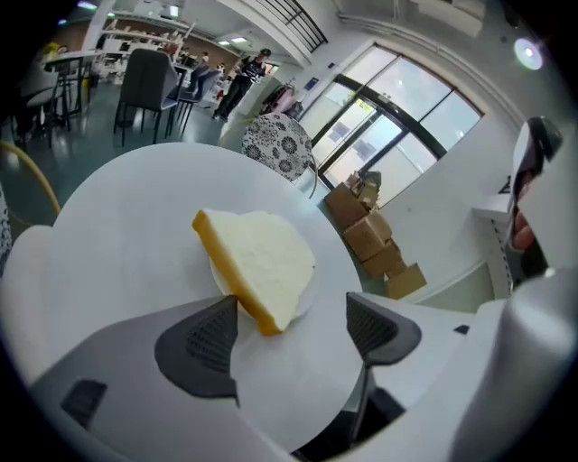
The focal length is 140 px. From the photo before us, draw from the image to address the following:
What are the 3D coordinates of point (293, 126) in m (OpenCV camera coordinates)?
(0.024, -0.558, 0.632)

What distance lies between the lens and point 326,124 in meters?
2.879

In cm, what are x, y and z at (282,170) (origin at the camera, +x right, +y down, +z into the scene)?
(-4.1, -33.9, 73.0)

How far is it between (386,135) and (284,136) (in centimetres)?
307.7

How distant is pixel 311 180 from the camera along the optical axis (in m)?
2.862

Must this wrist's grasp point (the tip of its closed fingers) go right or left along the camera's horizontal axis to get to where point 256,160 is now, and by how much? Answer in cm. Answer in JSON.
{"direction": "left", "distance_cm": 18.2}

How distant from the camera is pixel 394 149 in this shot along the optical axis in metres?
2.238

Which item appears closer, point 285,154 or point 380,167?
point 285,154

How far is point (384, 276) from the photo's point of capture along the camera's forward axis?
237.9 centimetres

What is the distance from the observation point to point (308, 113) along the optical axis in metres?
3.057

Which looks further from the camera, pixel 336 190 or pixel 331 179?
pixel 331 179

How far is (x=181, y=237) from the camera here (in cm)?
14.6

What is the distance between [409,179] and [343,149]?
1.618m

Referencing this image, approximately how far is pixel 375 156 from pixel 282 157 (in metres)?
2.899

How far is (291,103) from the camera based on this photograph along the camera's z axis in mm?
2694

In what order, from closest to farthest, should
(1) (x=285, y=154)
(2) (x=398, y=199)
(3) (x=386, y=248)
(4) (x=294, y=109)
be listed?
1. (1) (x=285, y=154)
2. (3) (x=386, y=248)
3. (2) (x=398, y=199)
4. (4) (x=294, y=109)

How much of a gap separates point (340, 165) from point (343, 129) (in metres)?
0.914

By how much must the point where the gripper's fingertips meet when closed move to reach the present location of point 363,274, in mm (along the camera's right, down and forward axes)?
(1116, 623, 1770)

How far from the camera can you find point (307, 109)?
3.006 m

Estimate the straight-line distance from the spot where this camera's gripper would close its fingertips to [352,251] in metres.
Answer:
2.172

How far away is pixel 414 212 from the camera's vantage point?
202.6cm

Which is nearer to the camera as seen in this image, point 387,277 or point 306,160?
point 306,160

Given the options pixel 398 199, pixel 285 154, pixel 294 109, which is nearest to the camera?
pixel 285 154

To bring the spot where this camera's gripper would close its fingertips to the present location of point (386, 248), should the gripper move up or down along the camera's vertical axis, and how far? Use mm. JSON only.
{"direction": "down", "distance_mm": 215}

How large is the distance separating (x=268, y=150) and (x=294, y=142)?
151 mm

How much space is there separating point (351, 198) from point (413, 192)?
4.114 feet

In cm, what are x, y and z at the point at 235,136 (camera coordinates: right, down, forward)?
(-95.3, -165.4, 204.1)
